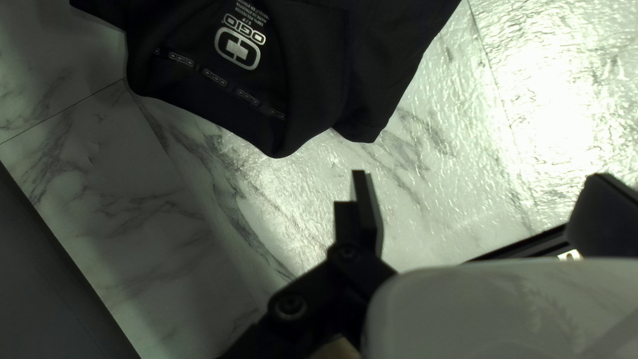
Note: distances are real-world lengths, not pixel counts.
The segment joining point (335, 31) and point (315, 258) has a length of 22 cm.
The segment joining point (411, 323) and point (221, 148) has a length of 31 cm.
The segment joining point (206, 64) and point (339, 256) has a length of 25 cm.
